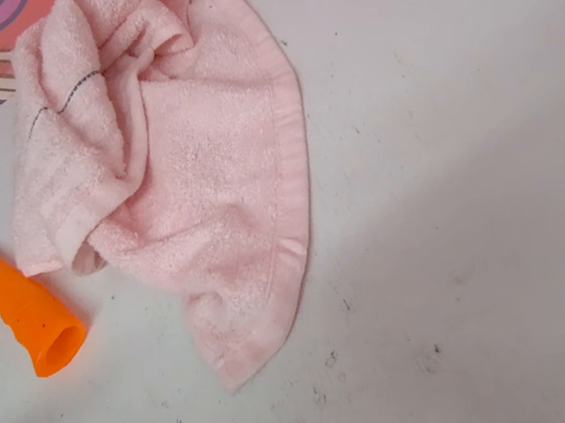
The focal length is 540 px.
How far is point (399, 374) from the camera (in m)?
0.202
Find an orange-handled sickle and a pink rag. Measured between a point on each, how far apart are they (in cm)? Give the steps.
Orange-handled sickle: at (24, 302), depth ≈ 30.9 cm
Pink rag: at (168, 148), depth ≈ 30.9 cm
Difference in the image plane ≈ 11.5 cm
Depth difference = 30.9 - 30.9 = 0.0 cm
Straight-line distance = sqrt(difference in the image plane^2 + depth difference^2) = sqrt(11.5^2 + 0.0^2) = 11.5 cm
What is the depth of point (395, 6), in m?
0.297
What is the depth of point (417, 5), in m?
0.288
